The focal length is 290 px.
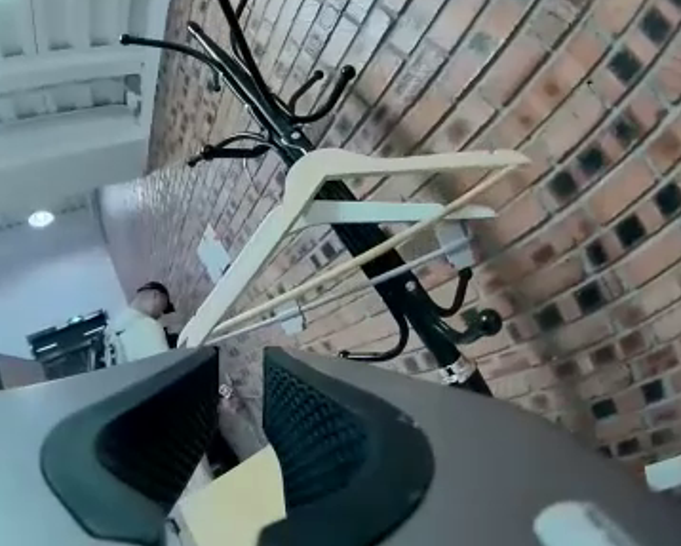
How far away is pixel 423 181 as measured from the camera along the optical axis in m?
0.545

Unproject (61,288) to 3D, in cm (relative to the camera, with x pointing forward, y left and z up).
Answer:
(404.8, 542.3, -62.8)

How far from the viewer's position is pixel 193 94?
867 mm

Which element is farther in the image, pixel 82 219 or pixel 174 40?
pixel 82 219

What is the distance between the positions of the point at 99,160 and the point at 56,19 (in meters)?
0.867

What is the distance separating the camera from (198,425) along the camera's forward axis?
9.6cm

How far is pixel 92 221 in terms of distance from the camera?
4.809 metres

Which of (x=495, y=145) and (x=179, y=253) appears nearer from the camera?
(x=495, y=145)

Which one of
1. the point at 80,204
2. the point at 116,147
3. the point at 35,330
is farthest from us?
the point at 80,204

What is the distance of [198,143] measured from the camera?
0.977m

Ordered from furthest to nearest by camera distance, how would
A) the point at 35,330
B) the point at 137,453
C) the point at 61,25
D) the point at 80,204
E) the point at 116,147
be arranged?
the point at 80,204 > the point at 35,330 > the point at 116,147 > the point at 61,25 > the point at 137,453

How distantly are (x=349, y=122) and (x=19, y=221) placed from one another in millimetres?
7359

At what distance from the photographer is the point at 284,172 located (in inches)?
29.72

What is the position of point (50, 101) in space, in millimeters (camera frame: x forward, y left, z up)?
(893, 1642, 958)

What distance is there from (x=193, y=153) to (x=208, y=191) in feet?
0.628

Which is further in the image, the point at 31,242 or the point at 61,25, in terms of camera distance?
the point at 31,242

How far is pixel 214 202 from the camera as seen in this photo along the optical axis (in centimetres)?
107.2

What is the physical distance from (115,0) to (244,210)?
1381 millimetres

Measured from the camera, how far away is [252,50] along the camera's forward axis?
617mm

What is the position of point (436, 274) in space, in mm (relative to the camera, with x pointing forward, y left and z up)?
(613, -195, -7)

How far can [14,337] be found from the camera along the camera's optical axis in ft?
10.570

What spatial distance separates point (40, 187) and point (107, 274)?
490.3 cm

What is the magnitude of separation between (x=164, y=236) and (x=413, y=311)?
1888mm
